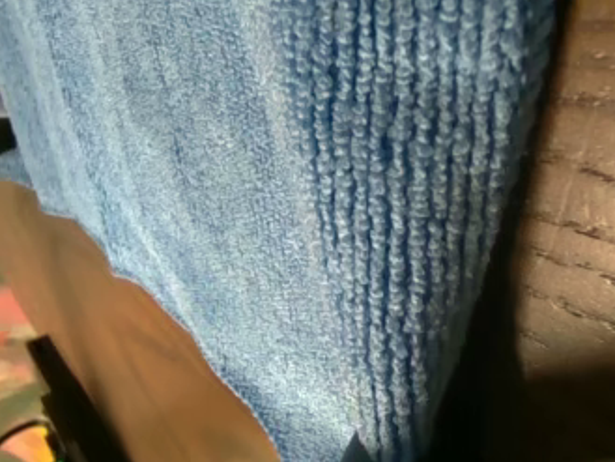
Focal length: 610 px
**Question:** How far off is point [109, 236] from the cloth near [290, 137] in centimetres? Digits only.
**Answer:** 13.2

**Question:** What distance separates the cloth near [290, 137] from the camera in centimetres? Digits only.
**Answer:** 8.6

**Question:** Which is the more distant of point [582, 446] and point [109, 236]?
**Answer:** point [109, 236]

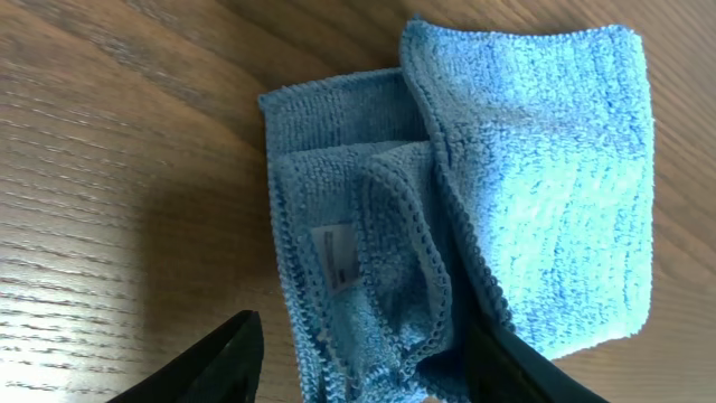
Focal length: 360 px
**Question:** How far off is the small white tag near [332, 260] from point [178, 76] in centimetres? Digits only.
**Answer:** 6.9

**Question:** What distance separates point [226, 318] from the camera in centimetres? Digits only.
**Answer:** 11.4

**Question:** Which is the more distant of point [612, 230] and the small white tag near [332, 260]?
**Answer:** point [612, 230]

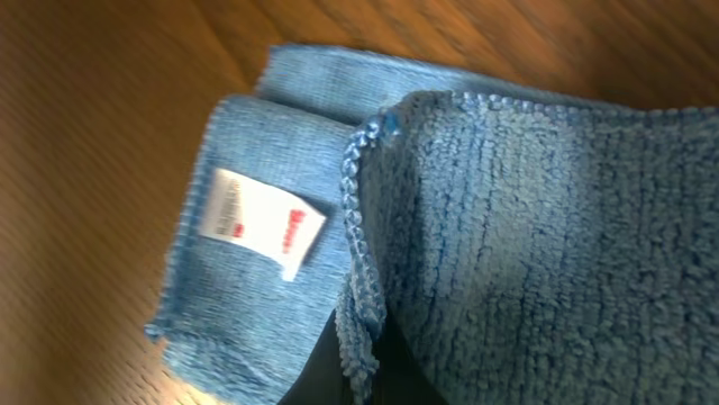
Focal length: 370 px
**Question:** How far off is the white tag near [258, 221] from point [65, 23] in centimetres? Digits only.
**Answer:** 10.5

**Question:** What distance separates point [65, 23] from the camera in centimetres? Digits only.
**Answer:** 13.4

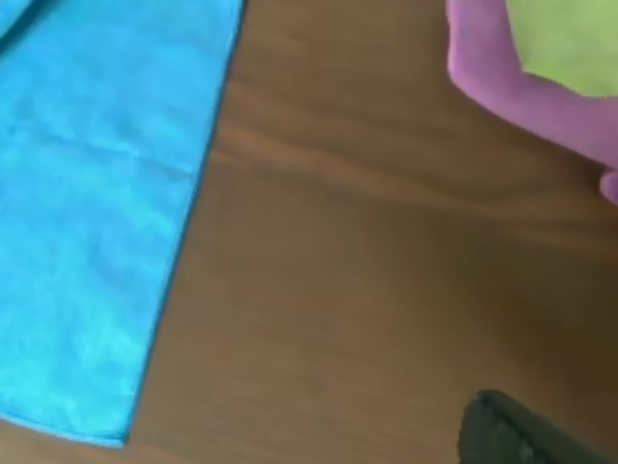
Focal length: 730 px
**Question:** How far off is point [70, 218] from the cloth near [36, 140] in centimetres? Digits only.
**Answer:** 5.1

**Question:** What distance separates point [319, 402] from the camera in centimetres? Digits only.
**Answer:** 36.8

